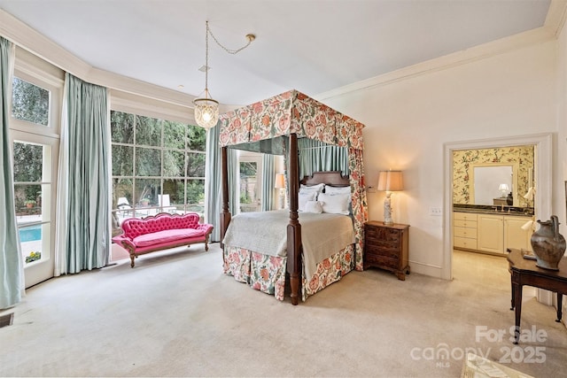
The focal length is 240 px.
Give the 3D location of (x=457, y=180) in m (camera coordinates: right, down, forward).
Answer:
(4.00, -0.20, 5.53)

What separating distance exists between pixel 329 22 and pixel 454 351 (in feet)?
11.3

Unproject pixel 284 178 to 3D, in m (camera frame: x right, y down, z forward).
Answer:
(0.03, -0.25, 5.56)

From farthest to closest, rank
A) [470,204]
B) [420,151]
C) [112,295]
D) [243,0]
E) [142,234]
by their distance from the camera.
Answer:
[470,204], [142,234], [420,151], [112,295], [243,0]

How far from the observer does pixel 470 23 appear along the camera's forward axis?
2732 mm

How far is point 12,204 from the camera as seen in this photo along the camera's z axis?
273cm

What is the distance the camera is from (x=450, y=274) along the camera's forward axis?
3.54 metres

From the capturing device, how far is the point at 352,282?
3.46 meters

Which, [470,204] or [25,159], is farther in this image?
[470,204]

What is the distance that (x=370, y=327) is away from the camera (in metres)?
2.36

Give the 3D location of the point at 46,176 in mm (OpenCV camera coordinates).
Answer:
(-3449, -181, 3498)

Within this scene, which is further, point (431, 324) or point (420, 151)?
point (420, 151)

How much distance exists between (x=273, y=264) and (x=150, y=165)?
137 inches

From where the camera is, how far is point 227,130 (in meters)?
3.58

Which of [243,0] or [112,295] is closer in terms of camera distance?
[243,0]

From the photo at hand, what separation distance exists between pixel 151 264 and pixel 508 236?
6596mm

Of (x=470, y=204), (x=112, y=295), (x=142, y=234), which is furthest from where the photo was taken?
(x=470, y=204)

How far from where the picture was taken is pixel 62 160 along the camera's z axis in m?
3.57

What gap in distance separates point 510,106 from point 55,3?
5339mm

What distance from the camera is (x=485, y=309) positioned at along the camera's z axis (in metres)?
2.69

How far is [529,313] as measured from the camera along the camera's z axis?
263 cm

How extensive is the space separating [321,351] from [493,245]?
466 centimetres

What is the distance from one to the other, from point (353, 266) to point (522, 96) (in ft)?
10.5
